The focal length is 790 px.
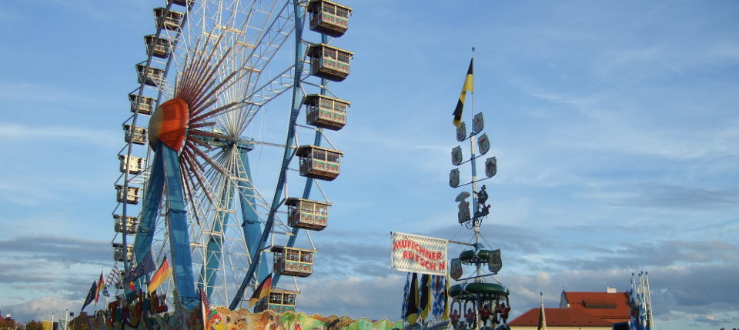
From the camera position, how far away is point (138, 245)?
41812mm

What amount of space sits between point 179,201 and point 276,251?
209 inches

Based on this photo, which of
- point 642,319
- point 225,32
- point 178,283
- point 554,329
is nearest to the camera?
point 642,319

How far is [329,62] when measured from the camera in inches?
1495

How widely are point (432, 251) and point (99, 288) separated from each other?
2336cm

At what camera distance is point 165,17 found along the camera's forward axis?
135 ft

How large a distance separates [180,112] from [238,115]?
11.8ft

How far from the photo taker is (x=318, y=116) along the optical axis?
3744 centimetres

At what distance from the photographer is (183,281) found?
36.2 metres

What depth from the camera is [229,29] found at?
1678 inches

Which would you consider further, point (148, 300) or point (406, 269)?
point (148, 300)

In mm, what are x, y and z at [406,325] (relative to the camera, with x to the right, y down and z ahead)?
(1587, 6982, 34156)

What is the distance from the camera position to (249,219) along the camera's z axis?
141 feet

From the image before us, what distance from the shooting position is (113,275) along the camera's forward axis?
44.2m

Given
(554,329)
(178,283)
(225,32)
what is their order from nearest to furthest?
(178,283)
(225,32)
(554,329)

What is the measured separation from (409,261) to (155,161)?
16.4 m

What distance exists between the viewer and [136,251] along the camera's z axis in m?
41.9

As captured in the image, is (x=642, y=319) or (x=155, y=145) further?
(x=155, y=145)

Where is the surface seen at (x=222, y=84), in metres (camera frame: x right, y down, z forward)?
(-7.38, -4.05, 39.41)

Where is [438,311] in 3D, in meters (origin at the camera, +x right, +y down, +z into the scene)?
(2.87, 6.12, 32.78)

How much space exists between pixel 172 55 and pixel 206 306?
18494 mm

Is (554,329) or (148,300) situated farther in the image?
(554,329)

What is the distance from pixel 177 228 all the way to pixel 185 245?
850 mm
